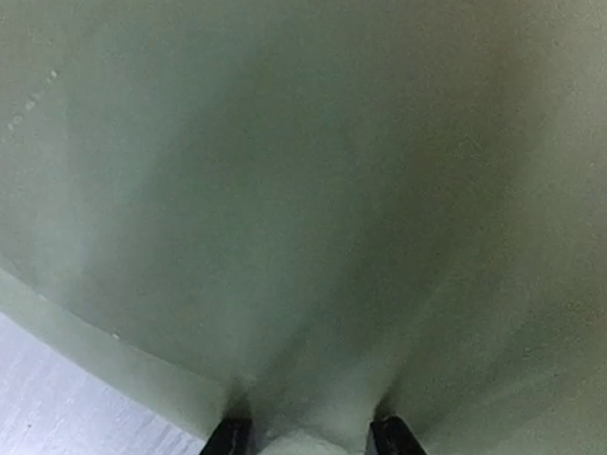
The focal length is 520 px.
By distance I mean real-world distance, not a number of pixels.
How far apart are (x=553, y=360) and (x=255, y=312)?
58mm

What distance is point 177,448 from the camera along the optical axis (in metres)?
0.104

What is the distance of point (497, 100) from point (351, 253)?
0.119 ft

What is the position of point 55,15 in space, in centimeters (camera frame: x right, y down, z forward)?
(-4.7, -3.9, 8.4)

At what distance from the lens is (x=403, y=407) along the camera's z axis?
0.315 feet

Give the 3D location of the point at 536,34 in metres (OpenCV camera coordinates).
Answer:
(0.040, -0.033, 0.079)

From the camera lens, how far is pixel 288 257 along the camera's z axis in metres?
0.091

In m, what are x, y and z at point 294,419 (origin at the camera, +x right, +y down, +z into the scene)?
(-0.002, 0.038, 0.098)

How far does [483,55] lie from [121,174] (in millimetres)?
67

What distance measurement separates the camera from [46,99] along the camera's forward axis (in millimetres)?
88

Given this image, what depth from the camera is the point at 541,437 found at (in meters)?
0.095

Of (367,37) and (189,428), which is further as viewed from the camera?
(189,428)

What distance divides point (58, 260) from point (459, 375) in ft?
0.262

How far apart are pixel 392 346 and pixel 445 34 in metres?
0.056

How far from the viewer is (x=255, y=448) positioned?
0.321ft

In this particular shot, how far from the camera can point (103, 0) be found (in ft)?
0.272

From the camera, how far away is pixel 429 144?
85 millimetres

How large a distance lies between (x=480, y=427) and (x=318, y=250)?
0.161 ft

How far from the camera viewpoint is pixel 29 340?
100mm
